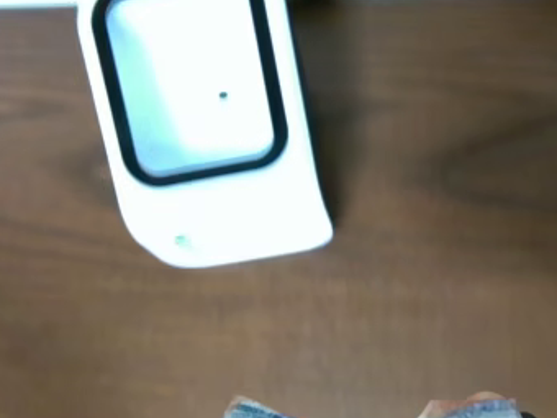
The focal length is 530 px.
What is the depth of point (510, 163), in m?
0.281
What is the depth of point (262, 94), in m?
0.217
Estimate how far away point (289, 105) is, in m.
0.217
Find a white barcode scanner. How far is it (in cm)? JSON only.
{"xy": [185, 38], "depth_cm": 21.5}
